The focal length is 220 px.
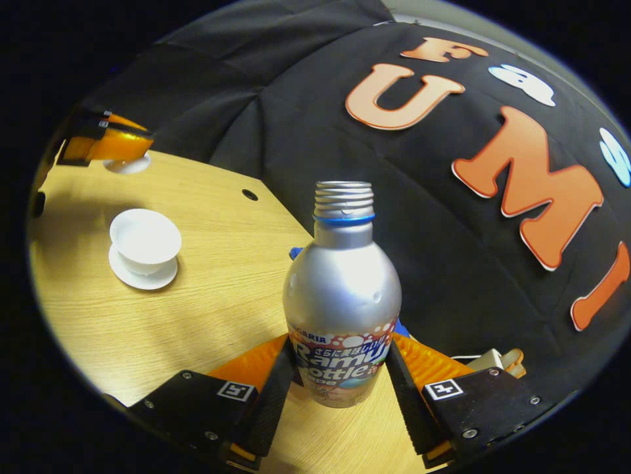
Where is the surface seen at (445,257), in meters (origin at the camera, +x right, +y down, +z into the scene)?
(0.261, 0.045, 0.364)

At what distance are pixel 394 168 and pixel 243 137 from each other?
511 mm

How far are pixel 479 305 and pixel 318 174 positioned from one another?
0.518m

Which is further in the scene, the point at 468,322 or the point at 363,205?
the point at 468,322

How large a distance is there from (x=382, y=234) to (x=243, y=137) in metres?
0.571

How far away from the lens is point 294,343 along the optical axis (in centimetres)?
10.5

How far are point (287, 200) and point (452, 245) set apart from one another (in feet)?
1.478

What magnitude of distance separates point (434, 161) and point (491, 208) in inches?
6.43

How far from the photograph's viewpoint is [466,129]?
0.316 meters

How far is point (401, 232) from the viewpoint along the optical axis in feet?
1.368

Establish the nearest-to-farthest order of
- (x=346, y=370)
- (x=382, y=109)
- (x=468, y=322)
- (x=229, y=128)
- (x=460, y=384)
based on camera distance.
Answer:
(x=460, y=384)
(x=346, y=370)
(x=468, y=322)
(x=382, y=109)
(x=229, y=128)

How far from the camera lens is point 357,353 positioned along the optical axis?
0.086 metres

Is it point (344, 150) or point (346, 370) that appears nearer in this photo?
point (346, 370)

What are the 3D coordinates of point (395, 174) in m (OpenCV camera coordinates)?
(0.171, -0.157, 0.417)

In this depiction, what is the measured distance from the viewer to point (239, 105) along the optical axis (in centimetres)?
54.4

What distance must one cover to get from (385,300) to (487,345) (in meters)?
0.479

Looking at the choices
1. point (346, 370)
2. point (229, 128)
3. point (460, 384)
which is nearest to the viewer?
point (460, 384)

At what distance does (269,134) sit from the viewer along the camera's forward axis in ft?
1.949

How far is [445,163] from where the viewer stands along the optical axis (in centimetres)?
35.3

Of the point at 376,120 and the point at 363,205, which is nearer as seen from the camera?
the point at 363,205

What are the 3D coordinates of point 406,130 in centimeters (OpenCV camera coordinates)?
(19.8, -27.8, 38.8)

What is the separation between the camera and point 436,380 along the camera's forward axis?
6.5 centimetres

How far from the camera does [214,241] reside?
1.131 feet
